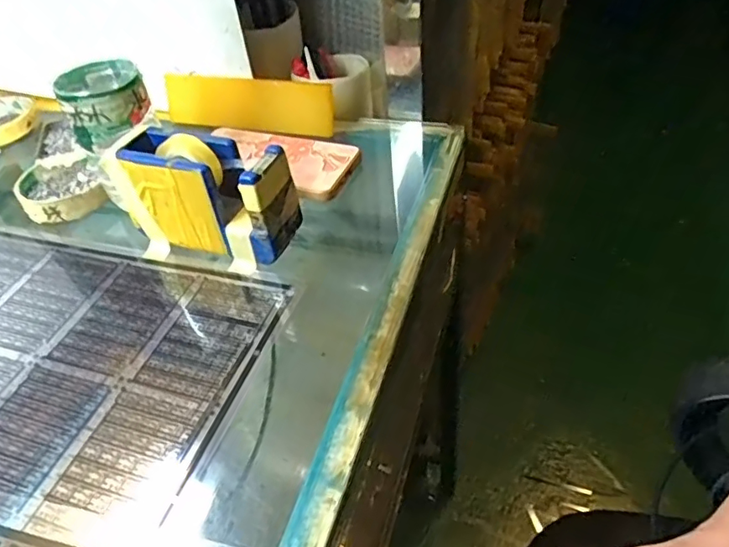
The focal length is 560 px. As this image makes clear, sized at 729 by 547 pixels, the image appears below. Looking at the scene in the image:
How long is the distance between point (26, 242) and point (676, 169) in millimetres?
1540

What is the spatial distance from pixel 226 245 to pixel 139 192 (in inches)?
2.98

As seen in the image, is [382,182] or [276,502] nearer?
[276,502]

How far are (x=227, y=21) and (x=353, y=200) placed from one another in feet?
0.890

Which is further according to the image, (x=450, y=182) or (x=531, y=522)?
(x=531, y=522)

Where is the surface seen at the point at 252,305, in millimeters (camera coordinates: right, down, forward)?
(-79, 23, 396)

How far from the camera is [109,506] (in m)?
0.298

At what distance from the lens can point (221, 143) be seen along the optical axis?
40.9 cm

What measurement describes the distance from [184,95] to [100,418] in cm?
37.8

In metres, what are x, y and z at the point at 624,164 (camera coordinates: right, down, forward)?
(0.712, -0.298, 1.534)

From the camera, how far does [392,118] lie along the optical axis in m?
0.586

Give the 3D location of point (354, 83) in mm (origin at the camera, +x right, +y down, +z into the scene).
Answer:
(-11, -201, 591)

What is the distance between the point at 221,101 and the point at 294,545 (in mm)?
454

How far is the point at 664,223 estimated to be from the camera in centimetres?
162.9

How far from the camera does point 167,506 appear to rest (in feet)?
0.960

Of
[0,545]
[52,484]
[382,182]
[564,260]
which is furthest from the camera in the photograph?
[564,260]

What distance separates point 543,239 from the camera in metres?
1.400

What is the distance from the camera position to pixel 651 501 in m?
1.072

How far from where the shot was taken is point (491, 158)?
1055 millimetres

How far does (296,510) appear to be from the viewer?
29.2cm

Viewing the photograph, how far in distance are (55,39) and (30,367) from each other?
1.478 feet

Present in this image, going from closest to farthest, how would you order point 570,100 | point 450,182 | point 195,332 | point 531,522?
1. point 195,332
2. point 450,182
3. point 531,522
4. point 570,100

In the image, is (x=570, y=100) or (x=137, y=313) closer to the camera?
(x=137, y=313)
